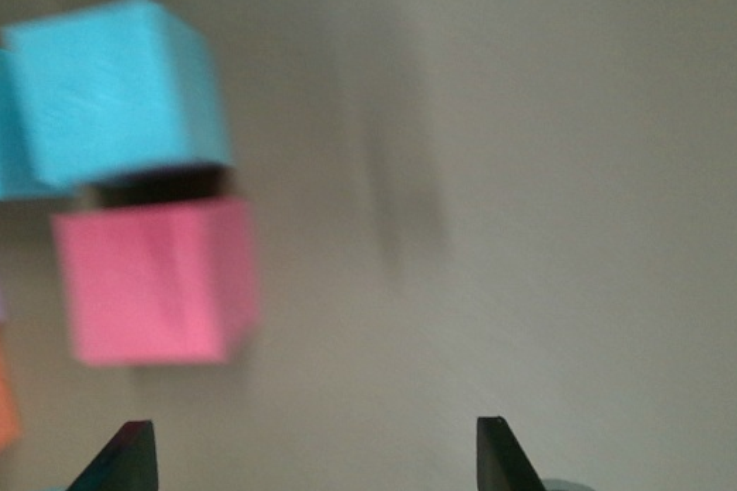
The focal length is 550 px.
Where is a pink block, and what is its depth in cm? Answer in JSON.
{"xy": [154, 282], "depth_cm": 21.4}
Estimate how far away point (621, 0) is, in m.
0.248
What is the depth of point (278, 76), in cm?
26.3
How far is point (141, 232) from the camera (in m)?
0.213
